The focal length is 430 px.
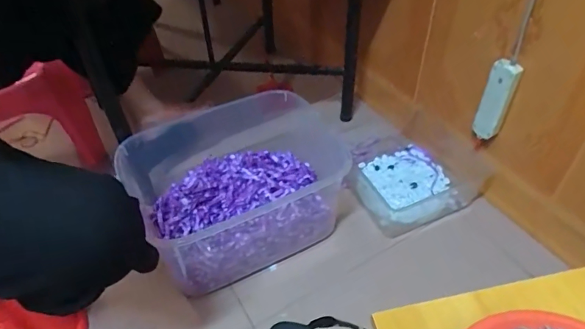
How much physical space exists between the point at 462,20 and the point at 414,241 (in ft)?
1.794

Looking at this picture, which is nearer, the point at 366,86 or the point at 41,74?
the point at 41,74

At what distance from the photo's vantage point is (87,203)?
22.64 inches

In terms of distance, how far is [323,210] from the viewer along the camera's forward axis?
1.113 m

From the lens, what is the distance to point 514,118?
965 mm

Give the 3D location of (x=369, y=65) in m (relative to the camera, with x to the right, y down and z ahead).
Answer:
(0.239, -0.305, 1.317)

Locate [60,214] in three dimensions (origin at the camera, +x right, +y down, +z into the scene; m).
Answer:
(-0.299, 0.065, 0.555)

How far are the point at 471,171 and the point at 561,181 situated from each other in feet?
0.778

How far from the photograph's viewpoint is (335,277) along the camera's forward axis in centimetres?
104.4

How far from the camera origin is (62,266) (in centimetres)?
54.6

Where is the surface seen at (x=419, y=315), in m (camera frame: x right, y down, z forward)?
(0.120, 0.142, 0.405)

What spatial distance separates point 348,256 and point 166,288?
43.4 centimetres

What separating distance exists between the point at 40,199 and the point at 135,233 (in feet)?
0.409

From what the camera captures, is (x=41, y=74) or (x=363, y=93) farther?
(x=363, y=93)

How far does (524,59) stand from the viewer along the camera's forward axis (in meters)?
0.875

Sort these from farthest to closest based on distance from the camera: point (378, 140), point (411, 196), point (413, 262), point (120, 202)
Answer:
point (378, 140), point (411, 196), point (413, 262), point (120, 202)

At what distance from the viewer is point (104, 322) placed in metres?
0.906

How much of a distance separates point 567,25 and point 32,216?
924 mm

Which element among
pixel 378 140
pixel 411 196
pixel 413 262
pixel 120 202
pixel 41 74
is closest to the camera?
pixel 120 202

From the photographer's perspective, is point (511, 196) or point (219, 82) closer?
point (511, 196)

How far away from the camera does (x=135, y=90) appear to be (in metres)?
1.042

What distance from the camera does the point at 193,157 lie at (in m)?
1.348

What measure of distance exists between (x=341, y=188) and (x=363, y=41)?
0.448 metres
